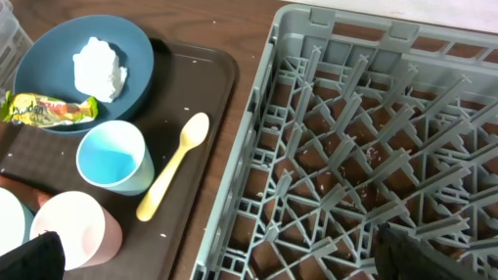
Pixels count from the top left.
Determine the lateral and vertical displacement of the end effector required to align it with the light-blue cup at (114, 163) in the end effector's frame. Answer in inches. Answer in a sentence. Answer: In the gripper's frame, pointing the fingers straight at the light-blue cup at (114, 163) calls for a shift of 4.8 inches left and 4.6 inches down.
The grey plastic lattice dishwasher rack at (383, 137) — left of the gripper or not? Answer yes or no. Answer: No.
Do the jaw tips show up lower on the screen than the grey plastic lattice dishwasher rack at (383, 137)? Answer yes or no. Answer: Yes.
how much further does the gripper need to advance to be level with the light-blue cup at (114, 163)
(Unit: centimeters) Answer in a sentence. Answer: The gripper's remaining advance to be level with the light-blue cup at (114, 163) is 27.3 centimeters.
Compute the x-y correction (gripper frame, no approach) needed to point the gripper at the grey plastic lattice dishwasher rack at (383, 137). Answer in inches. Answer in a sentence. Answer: To line the gripper up with the grey plastic lattice dishwasher rack at (383, 137) in its own frame, it should move 8.2 inches right and 3.4 inches down.
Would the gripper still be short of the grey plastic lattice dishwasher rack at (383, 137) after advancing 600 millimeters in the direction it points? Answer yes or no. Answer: No.
